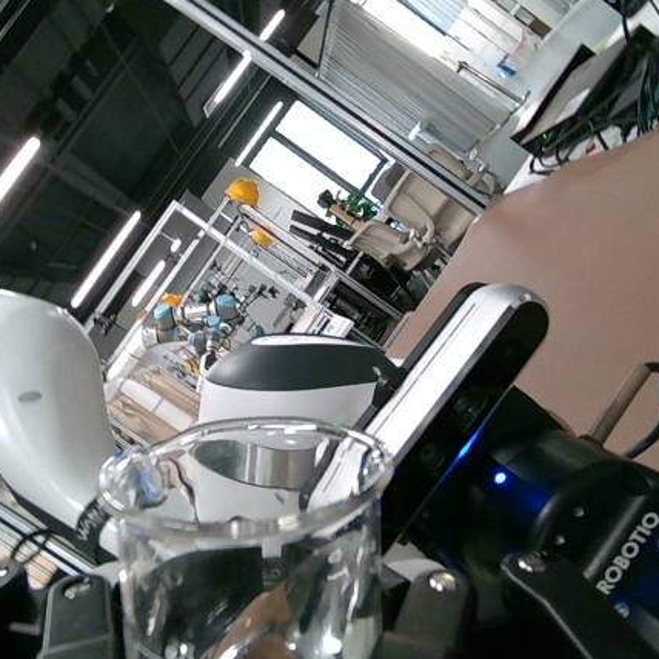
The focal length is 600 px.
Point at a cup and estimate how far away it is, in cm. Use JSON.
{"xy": [251, 551], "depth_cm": 9.2}
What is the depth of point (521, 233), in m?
0.99
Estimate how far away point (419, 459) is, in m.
0.17
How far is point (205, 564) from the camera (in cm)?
9.2
